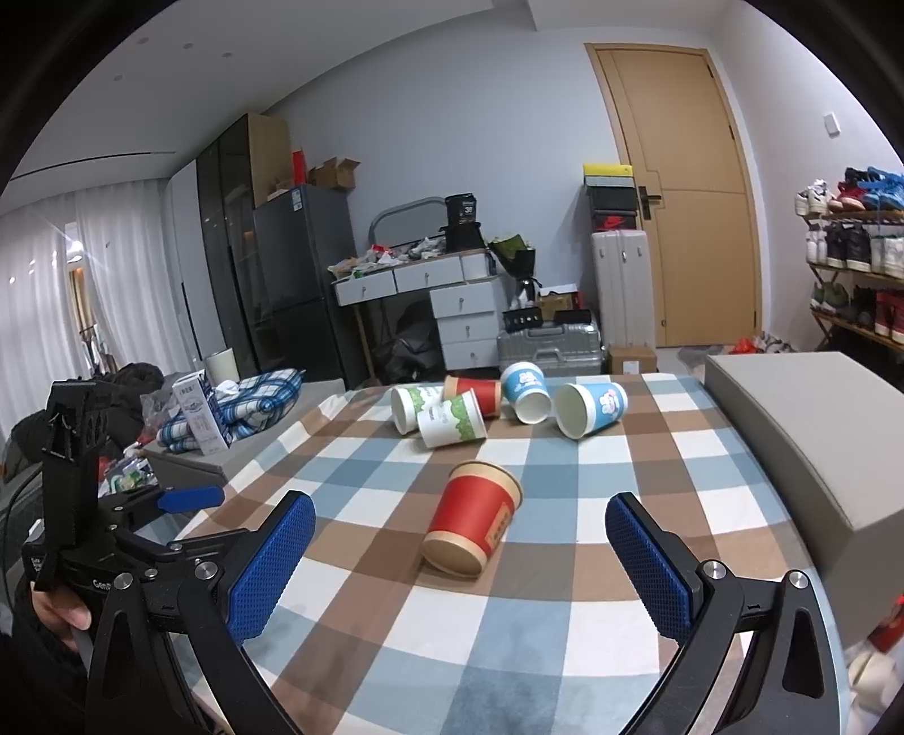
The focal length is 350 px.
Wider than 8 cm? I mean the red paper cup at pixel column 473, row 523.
no
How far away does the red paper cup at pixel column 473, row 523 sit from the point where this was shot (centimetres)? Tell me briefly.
Roughly 24.8 cm.
